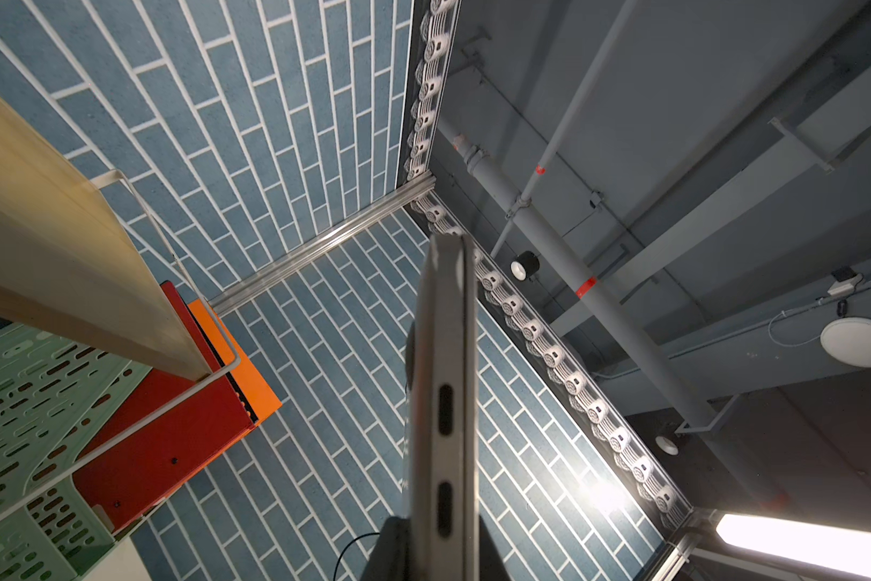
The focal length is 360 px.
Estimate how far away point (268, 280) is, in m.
0.837
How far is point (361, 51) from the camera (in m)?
0.576
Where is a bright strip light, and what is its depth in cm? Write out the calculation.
Position in the image: (854, 545)
Opposite edges: (836, 569), (845, 529)
Apparent size = √((845 - 836)² + (569 - 529)²) = 41 px
Real size ≈ 5.5 cm
Depth = focal length · real size / apparent size = 360 · 5.5 / 41 = 48.3 cm
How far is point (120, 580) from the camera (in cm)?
55.8
